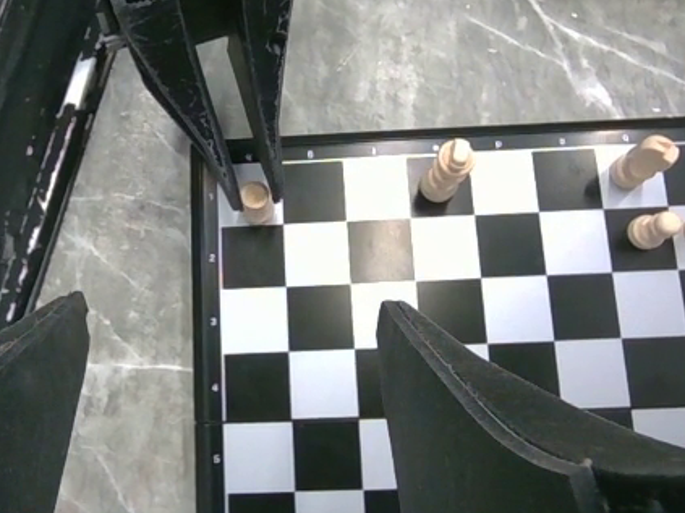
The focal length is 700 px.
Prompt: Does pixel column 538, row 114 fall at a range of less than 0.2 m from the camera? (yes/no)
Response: No.

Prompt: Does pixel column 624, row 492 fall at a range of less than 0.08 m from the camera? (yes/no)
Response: Yes.

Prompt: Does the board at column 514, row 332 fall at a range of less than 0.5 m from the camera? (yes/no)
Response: Yes.

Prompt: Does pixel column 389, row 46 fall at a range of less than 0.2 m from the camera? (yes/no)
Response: No.

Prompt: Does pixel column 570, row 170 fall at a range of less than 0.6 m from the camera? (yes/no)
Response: Yes.

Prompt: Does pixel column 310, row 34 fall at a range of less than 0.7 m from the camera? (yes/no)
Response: Yes.

